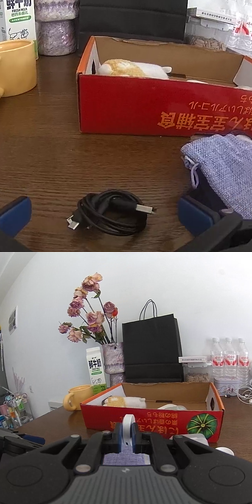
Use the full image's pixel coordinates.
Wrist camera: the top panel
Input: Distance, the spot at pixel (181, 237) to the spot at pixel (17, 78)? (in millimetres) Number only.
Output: 308
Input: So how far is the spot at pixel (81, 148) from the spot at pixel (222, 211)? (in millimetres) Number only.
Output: 164
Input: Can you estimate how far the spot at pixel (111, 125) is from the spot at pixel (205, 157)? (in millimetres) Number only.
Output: 112
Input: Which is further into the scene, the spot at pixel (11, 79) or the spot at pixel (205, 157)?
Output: spot at pixel (11, 79)
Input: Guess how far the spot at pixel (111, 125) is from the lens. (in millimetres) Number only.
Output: 249
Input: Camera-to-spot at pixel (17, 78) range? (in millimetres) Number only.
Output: 319
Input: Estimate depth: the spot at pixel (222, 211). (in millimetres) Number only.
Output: 98
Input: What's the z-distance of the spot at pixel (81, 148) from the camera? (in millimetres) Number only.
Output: 232
